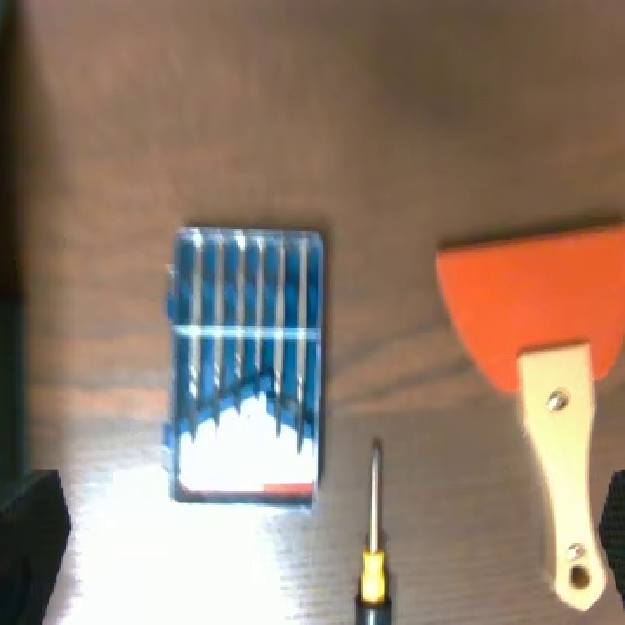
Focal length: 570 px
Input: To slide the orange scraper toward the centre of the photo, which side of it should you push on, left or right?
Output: right
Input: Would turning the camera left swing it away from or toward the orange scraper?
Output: away from
